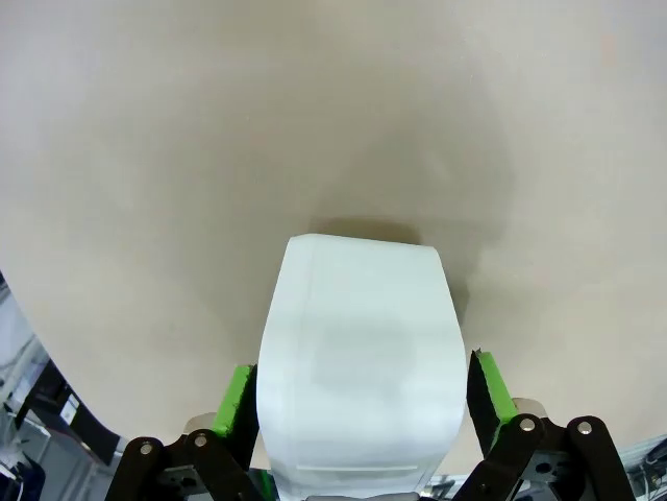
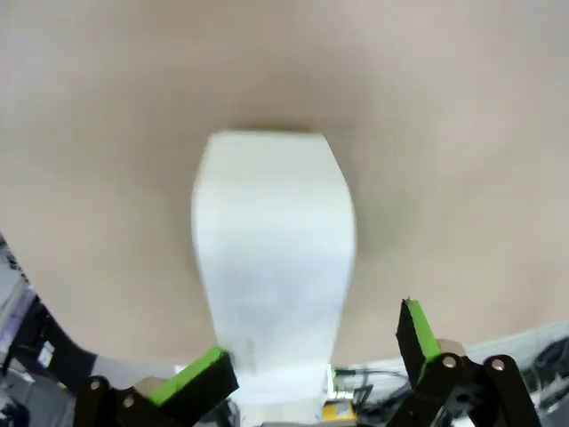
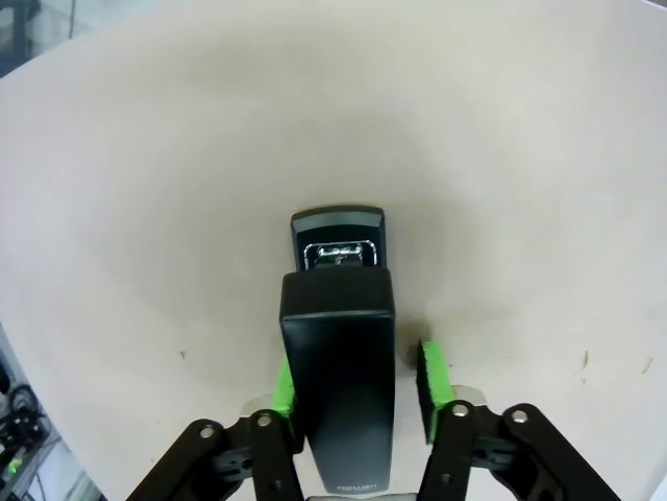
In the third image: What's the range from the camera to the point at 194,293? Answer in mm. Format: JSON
{"estimate_mm": 147}
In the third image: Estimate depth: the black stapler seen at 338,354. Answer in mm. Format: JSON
{"estimate_mm": 89}
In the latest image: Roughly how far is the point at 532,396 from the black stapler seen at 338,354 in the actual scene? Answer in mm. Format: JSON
{"estimate_mm": 132}
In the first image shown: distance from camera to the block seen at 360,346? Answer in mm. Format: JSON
{"estimate_mm": 90}
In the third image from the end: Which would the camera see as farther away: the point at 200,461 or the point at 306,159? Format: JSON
{"estimate": "point at 306,159"}
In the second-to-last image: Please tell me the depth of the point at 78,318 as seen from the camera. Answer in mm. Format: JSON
{"estimate_mm": 229}
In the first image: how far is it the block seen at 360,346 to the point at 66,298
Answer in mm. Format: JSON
{"estimate_mm": 167}
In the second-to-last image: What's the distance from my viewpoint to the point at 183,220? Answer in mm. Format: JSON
{"estimate_mm": 172}
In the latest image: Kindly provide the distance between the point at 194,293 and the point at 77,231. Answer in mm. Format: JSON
{"estimate_mm": 62}
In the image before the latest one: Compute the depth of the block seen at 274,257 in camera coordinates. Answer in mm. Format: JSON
{"estimate_mm": 99}
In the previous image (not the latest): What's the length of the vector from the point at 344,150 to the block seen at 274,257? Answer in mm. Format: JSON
{"estimate_mm": 76}
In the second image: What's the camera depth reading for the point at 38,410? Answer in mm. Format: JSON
{"estimate_mm": 2046}
